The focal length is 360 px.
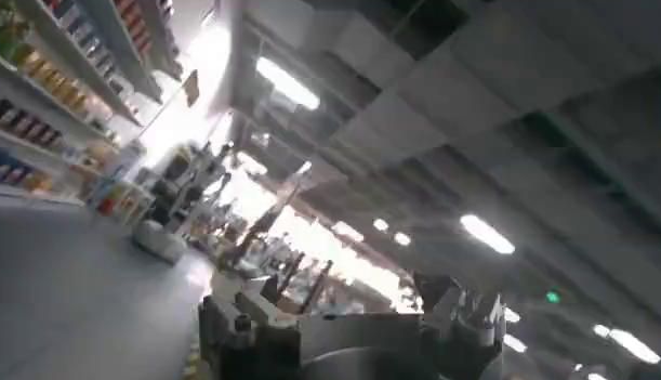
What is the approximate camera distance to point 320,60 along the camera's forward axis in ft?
18.920

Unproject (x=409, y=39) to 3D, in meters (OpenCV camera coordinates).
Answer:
(0.924, -1.759, 4.214)

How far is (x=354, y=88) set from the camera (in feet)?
18.805

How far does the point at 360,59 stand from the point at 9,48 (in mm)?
4013

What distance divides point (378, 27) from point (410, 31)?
0.392 meters

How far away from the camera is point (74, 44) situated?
2.001 metres

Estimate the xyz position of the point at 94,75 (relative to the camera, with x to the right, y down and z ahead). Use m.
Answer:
(-1.665, -0.807, 2.531)

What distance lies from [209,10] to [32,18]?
2803 mm

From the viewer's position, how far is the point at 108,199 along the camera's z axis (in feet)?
16.000

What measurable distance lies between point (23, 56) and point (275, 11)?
3.843 m

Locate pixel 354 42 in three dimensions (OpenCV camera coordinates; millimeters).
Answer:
(317, -1966, 4828)

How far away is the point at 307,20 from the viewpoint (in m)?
4.852

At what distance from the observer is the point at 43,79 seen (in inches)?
85.87

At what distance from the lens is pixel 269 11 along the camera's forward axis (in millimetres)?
5212

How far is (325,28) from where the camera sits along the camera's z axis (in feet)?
15.943

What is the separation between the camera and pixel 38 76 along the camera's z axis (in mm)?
2122
